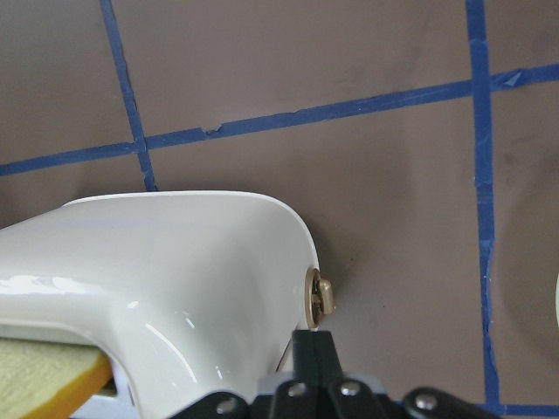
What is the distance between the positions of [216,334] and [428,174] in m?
0.18

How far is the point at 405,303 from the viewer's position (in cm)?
30.0

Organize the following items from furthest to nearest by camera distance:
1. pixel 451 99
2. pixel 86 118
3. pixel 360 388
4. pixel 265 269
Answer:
pixel 86 118
pixel 451 99
pixel 265 269
pixel 360 388

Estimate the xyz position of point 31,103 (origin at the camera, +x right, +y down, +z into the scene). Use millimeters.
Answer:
(-211, -86, 334)

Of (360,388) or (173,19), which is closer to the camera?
(360,388)

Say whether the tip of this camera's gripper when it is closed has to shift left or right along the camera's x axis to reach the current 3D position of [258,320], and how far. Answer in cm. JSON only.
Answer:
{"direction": "left", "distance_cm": 2.3}

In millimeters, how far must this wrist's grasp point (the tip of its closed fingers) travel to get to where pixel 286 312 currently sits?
65

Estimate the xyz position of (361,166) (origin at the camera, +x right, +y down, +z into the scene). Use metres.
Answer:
(0.053, -0.028, 0.280)

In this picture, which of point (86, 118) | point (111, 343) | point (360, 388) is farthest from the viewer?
point (86, 118)

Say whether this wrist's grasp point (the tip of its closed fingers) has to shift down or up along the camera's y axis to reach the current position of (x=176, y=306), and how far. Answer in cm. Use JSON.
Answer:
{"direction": "up", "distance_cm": 2.0}

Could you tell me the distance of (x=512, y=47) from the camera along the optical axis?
23.8 cm

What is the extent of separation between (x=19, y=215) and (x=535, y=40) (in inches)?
16.86

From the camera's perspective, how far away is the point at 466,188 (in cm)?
26.7

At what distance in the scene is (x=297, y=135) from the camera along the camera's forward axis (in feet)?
0.94

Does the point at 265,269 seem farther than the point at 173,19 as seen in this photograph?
No

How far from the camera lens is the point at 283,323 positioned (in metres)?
0.22

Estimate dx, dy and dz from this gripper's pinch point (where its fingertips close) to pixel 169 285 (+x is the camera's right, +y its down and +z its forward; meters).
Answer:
(-0.059, -0.027, 0.009)

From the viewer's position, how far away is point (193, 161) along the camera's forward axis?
312 mm

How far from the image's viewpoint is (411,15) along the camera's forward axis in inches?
9.69

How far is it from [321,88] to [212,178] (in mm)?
107

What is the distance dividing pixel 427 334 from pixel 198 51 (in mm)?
267

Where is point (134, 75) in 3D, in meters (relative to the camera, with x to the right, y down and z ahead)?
(-0.113, -0.099, 0.304)

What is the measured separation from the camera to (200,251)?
0.20m

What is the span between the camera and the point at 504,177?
259 mm

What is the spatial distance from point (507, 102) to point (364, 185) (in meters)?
0.10

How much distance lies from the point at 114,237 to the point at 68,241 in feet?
0.09
